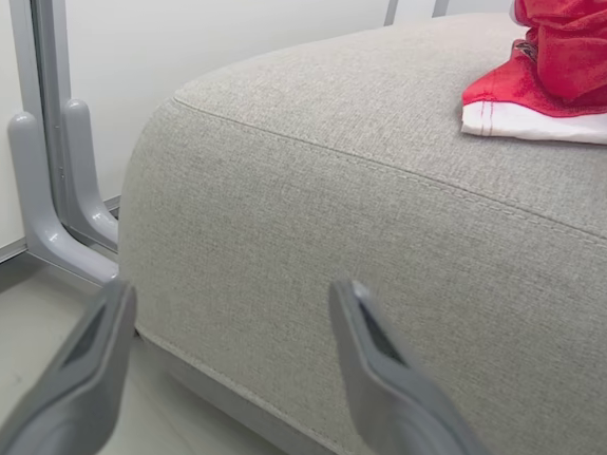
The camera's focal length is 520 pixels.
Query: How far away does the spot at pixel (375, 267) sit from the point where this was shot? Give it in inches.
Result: 12.6
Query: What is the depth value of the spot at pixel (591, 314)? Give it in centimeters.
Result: 27.1
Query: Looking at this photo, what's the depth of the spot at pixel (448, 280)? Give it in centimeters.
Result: 30.0
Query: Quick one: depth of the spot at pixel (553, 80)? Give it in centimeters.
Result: 32.8
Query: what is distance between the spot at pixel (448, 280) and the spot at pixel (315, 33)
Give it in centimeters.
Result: 98.5
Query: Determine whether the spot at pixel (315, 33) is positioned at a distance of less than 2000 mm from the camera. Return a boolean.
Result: True
